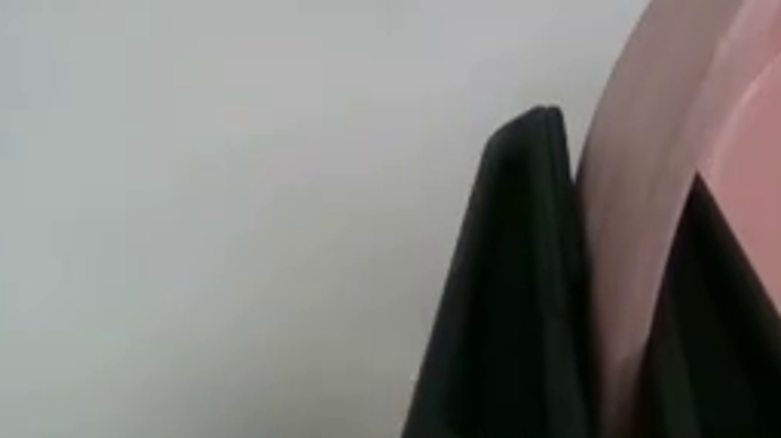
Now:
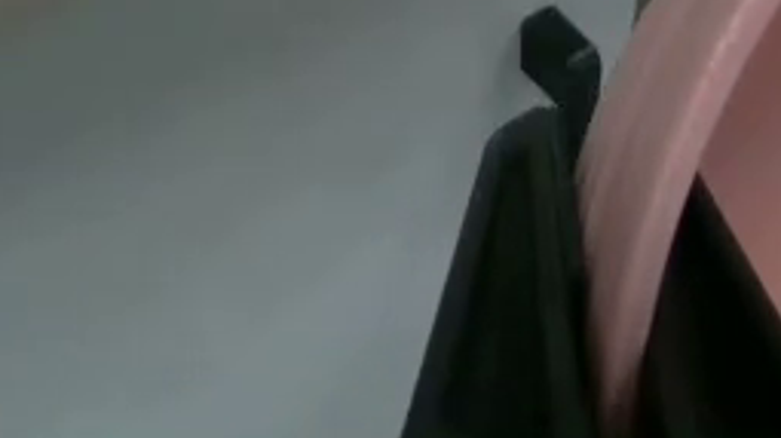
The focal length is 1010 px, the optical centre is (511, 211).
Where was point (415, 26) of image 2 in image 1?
out of view
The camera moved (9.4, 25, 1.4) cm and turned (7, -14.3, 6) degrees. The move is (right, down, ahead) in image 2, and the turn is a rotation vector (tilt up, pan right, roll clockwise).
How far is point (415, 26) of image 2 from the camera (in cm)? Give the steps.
Same point in image 1: out of view, so can't triangulate
Estimated depth ≈ 25.7 cm
